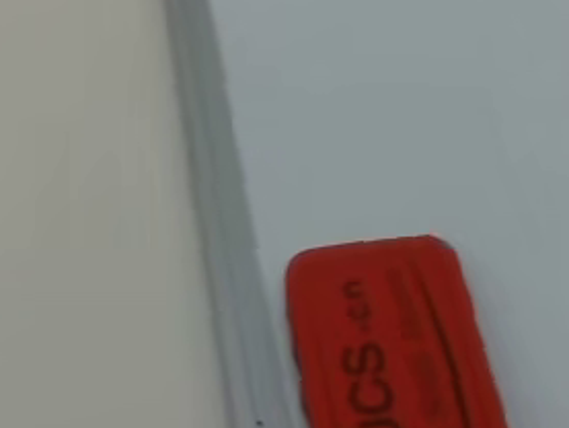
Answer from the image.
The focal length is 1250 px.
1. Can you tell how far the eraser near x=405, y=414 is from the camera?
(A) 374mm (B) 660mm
(A)
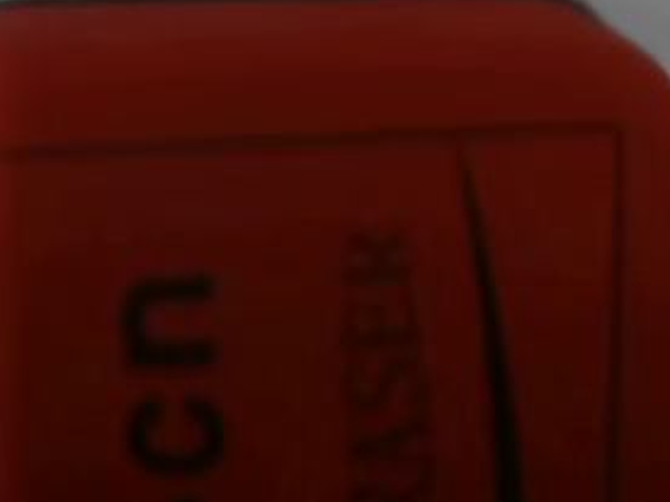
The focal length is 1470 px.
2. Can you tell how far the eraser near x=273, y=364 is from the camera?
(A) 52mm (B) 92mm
(B)
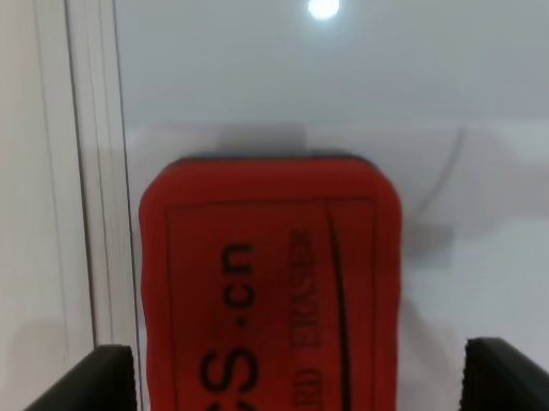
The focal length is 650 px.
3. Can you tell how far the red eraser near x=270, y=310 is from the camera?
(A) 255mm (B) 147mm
(B)
